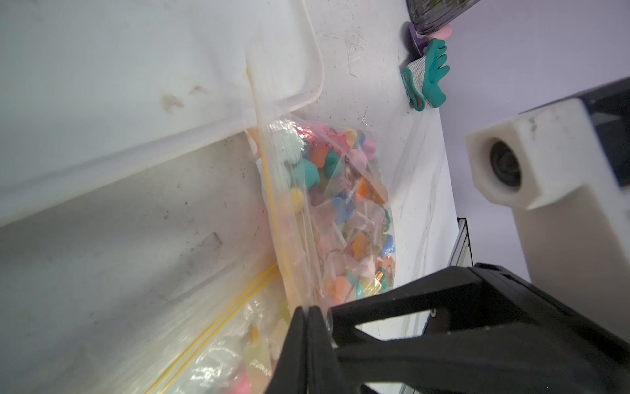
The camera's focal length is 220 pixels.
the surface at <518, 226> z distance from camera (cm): 11.4
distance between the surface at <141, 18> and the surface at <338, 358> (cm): 17.0
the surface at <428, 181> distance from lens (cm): 41.0
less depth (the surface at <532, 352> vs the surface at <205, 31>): surface at <532, 352>
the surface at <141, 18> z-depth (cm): 10.3
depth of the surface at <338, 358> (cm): 9.6
